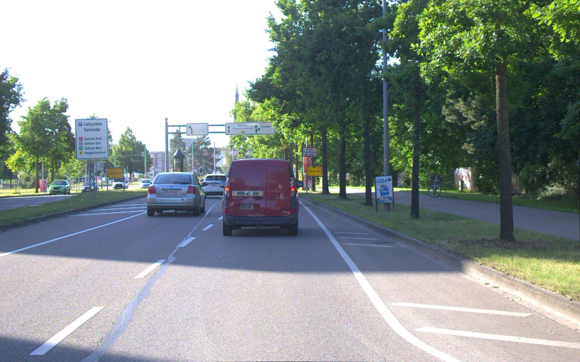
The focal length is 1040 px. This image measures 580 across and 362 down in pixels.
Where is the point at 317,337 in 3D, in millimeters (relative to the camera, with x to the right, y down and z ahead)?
(275, 1461, 9506)

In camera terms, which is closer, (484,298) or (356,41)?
(484,298)

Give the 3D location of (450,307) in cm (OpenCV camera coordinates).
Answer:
(183, 146, 1161)

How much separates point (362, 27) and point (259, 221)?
14.6 metres

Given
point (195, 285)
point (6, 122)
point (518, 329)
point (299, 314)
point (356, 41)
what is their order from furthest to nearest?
point (6, 122) → point (356, 41) → point (195, 285) → point (299, 314) → point (518, 329)

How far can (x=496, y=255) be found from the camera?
1639cm

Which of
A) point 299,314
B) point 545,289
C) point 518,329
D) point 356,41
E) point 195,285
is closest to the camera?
point 518,329

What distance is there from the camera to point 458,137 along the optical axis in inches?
2612

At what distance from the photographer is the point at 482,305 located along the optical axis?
38.7 ft

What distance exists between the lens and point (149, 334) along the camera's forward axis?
964 centimetres

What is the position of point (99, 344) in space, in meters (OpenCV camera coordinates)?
(-1.64, 1.45, 8.99)

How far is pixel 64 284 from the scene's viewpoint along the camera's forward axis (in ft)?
45.1

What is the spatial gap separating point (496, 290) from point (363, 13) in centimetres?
2763

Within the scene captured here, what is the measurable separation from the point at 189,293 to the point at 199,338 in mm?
3513

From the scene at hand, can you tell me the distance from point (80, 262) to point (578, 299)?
875 centimetres

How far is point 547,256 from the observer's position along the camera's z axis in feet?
54.3

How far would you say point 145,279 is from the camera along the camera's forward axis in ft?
47.1

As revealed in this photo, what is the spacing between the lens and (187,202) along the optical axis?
32850 mm

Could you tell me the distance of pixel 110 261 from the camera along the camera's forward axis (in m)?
17.2

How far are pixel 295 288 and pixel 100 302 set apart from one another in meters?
2.72

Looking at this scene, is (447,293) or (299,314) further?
(447,293)

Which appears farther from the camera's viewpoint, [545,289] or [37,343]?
[545,289]

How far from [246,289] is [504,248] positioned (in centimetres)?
631
